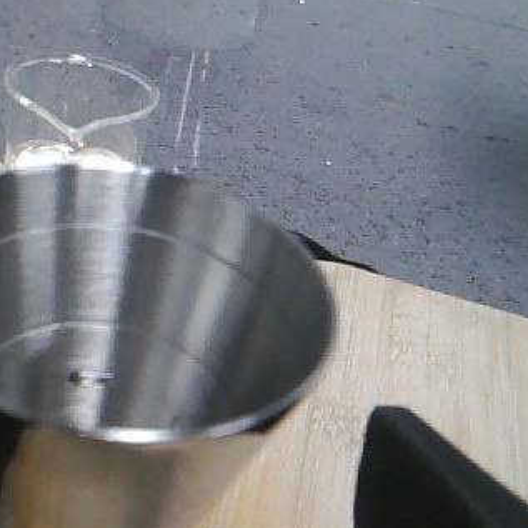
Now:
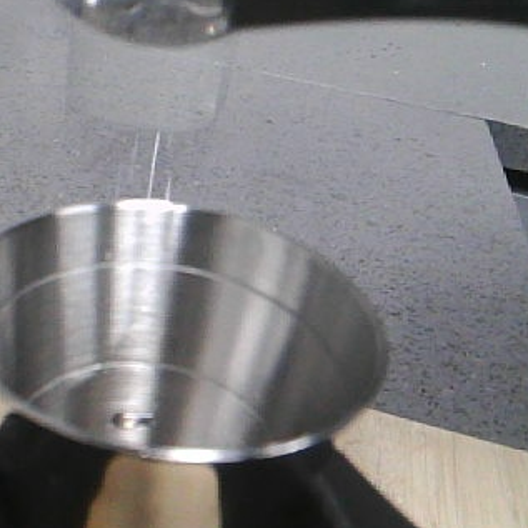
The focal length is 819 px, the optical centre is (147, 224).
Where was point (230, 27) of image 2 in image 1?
moved
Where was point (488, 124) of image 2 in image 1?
out of view
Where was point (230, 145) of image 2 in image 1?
[274, 44]
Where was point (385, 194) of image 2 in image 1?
[436, 96]
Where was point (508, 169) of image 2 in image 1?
out of view
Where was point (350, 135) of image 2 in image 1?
[400, 41]
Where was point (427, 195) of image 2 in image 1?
[480, 100]
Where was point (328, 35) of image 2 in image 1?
out of view
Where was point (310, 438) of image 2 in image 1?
on the gripper
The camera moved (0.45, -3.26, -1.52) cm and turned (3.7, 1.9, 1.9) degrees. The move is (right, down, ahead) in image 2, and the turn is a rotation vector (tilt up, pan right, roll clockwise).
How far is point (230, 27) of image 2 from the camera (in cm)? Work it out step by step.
Match in image 1: it moved, so can't triangulate
Depth ≈ 11.1 cm
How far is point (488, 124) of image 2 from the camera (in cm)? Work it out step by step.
Match in image 1: out of view, so can't triangulate
Depth ≈ 74.6 cm
